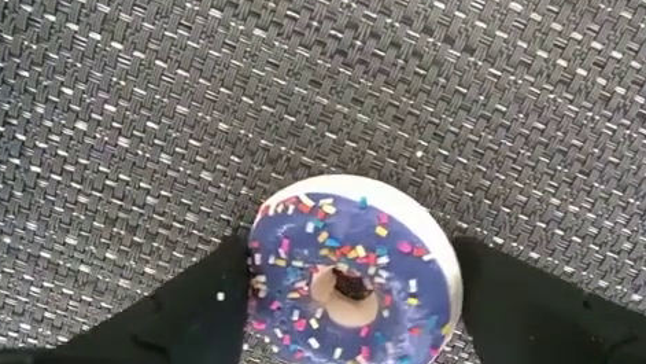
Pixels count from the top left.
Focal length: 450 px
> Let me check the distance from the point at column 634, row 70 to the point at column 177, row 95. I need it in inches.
4.1
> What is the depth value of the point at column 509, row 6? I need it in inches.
3.9
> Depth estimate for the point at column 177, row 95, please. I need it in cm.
10.3
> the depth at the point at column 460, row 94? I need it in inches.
4.1
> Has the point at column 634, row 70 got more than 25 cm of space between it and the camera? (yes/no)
No
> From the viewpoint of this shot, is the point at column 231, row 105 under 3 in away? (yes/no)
No
